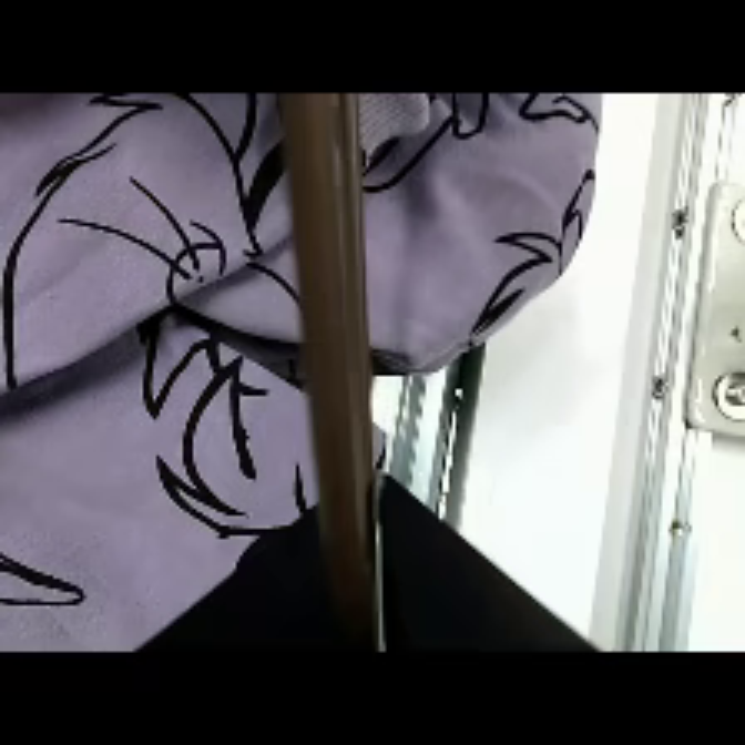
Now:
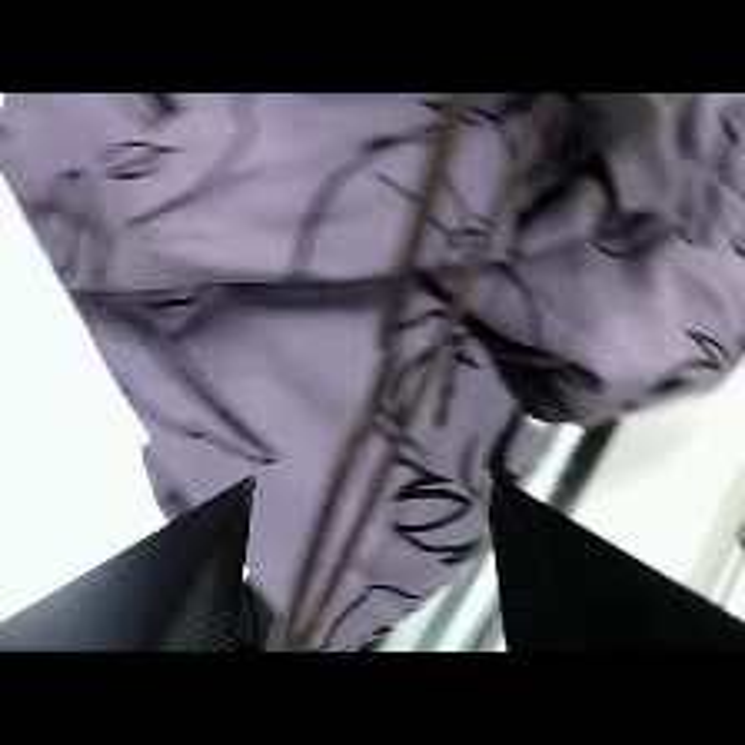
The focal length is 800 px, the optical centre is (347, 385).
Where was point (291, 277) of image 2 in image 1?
[9, 386]
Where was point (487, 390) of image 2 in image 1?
[291, 413]
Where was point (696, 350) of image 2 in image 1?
[514, 255]
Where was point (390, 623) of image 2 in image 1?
hidden
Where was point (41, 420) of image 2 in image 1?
out of view
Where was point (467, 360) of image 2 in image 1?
[250, 390]
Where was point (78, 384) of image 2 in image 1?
out of view
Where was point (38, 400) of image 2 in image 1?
out of view
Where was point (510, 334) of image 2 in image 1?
[287, 340]
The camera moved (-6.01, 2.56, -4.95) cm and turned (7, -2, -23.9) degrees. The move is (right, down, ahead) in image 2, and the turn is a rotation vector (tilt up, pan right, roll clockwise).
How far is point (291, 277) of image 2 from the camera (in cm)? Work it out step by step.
Same point in image 1: (9, 386)
Lens distortion: small
Corrected for the turn = (9, 386) rotated by (-7, 2, 23.9) degrees = (50, 351)
Shift in x = 50 - 291 = -241 px
Pixels from centre = 50 - 347 = -297 px
Depth = (focal length · move right - pixels from centre · move ahead) / shift = (800 · (-6.01) - (-297) · (-4.95)) / (-241) = (-4808 - 1470.15) / (-241) = -6278.15 / (-241) = 26.1 cm
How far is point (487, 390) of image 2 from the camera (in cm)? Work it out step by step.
Same point in image 1: (291, 413)
Lens distortion: small
Corrected for the turn = (291, 413) rotated by (-7, 2, 23.9) degrees = (291, 489)
Shift in x = 291 - 487 = -196 px
Pixels from centre = 291 - 347 = -56 px
Depth = (focal length · move right - pixels from centre · move ahead) / shift = (800 · (-6.01) - (-56) · (-4.95)) / (-196) = (-4808 - 277.2) / (-196) = -5085.2 / (-196) = 25.9 cm
